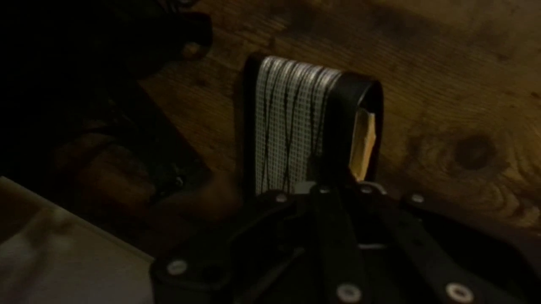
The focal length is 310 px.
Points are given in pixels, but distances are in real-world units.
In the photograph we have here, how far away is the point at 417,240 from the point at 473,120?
155 millimetres

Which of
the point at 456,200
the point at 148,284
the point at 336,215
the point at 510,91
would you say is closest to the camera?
the point at 148,284

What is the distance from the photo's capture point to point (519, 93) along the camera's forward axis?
0.196 meters

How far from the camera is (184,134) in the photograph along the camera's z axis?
0.824 ft

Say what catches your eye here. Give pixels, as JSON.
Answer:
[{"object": "wallet", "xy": [291, 122]}]

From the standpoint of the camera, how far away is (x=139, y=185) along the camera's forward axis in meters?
0.275

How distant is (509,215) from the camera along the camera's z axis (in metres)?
0.220

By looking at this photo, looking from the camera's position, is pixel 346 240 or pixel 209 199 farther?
pixel 209 199

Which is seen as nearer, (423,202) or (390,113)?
(423,202)

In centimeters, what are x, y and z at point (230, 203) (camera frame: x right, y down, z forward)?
(-3.5, 4.3, 26.2)

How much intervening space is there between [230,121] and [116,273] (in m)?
0.188

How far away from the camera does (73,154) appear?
0.278 meters

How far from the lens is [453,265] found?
7.7cm

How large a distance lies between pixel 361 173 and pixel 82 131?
0.236m

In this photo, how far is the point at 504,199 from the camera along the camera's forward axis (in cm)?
21.8

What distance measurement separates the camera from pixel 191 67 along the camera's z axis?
233 mm

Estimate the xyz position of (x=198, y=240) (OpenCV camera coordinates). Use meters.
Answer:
(-0.023, 0.027, 0.096)

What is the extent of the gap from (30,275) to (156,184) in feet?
0.428
